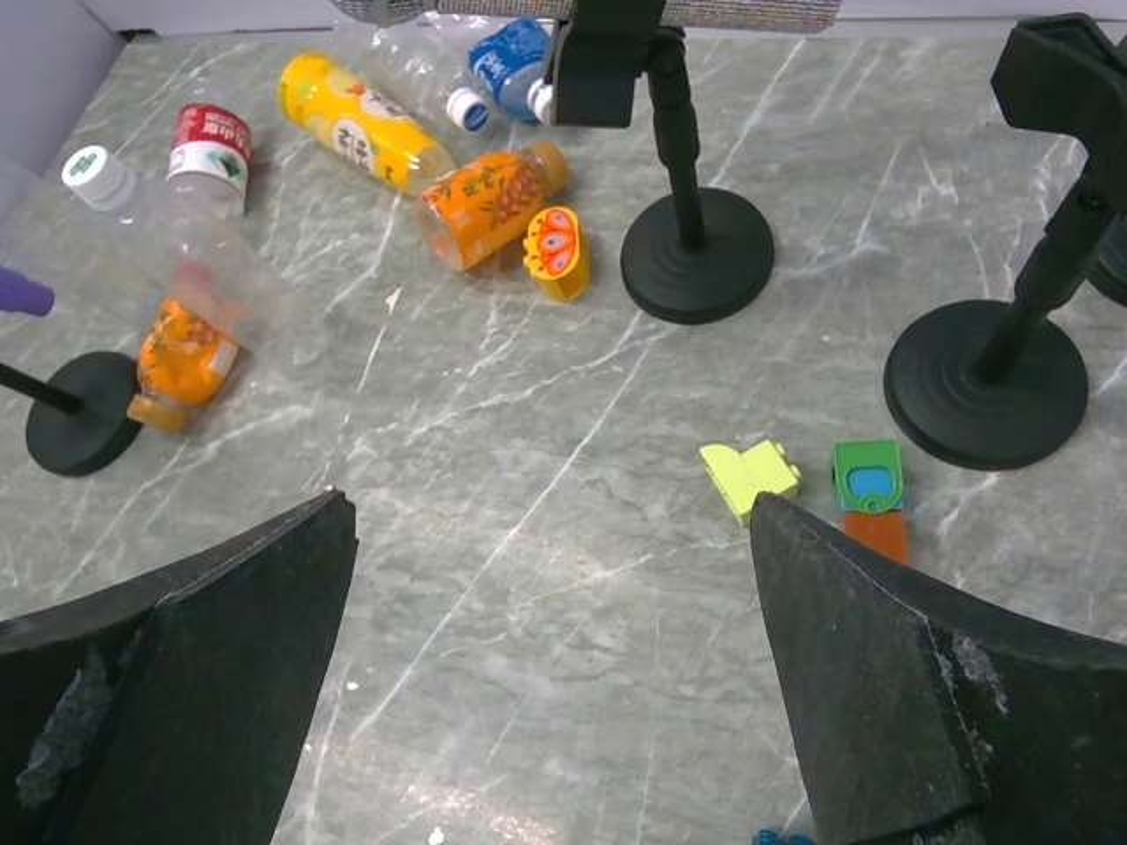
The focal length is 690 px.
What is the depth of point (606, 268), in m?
0.524
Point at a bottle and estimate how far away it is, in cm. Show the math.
Position in the image: (483, 206)
Edges: (429, 240), (563, 156)
Apparent size = sqrt((563 - 429)**2 + (240 - 156)**2) = 158 px
True size ~ 12.3 cm
Depth = focal length * true size / apparent size = 690 * 12.3 / 158 = 53.7 cm
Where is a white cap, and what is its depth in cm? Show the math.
Position in the image: (95, 175)
Edges: (80, 198), (116, 157)
Apparent size = sqrt((116 - 80)**2 + (198 - 157)**2) = 55 px
True size ~ 3.0 cm
Depth = focal length * true size / apparent size = 690 * 3.0 / 55 = 37.6 cm
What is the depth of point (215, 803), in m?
0.092
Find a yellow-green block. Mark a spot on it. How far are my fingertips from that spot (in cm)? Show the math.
Where the fingertips would meet: pixel (551, 505), depth ~ 14.9 cm
Yellow-green block: pixel (761, 470), depth ~ 40.6 cm
Forward = object depth - fingertip depth = 40.6 - 14.9 = 25.7 cm
Right of the fingertips ~ 11.4 cm
Down from the fingertips ~ 1.2 cm
Total distance = sqrt(forward**2 + right**2 + down**2) = sqrt(25.7**2 + 11.4**2 + 1.2**2) = 28.1 cm
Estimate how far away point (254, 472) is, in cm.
53.6
